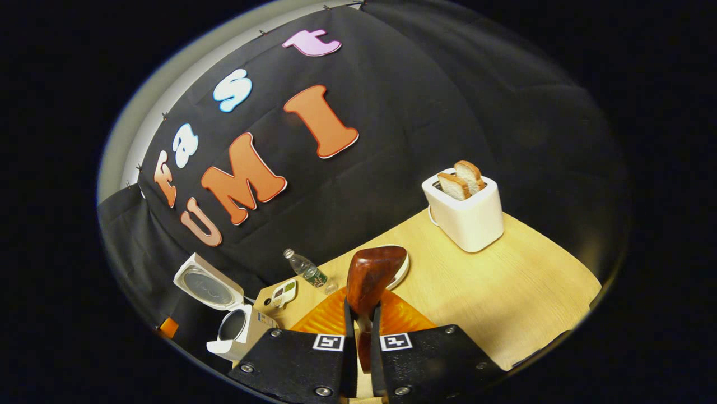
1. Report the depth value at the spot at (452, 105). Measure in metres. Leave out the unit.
0.520
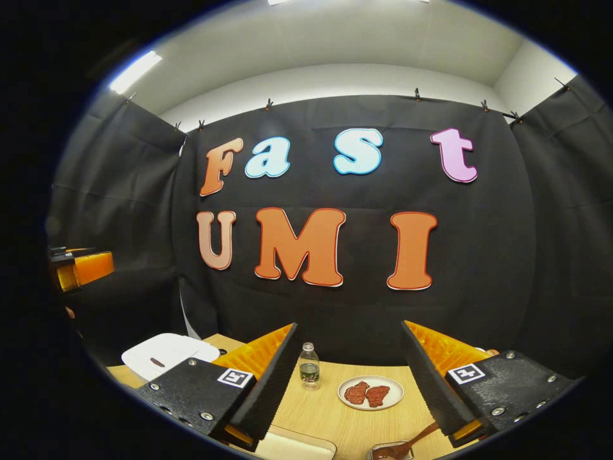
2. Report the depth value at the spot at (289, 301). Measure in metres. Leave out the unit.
0.740
